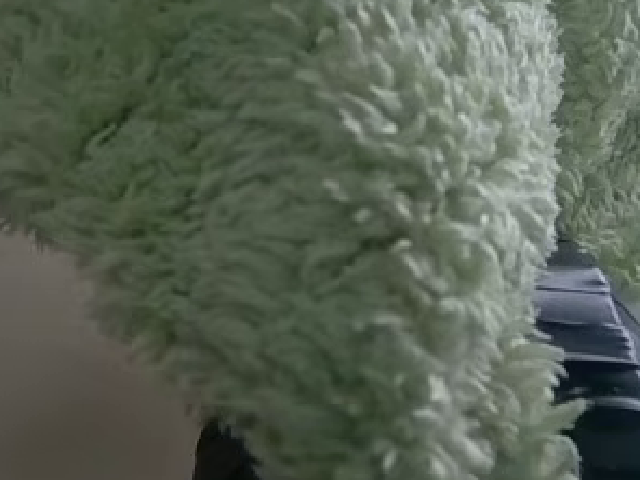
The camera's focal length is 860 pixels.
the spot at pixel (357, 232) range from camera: 55 mm
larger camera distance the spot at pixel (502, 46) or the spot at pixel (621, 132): the spot at pixel (621, 132)
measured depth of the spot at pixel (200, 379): 56 mm
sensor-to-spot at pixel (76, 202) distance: 56 mm
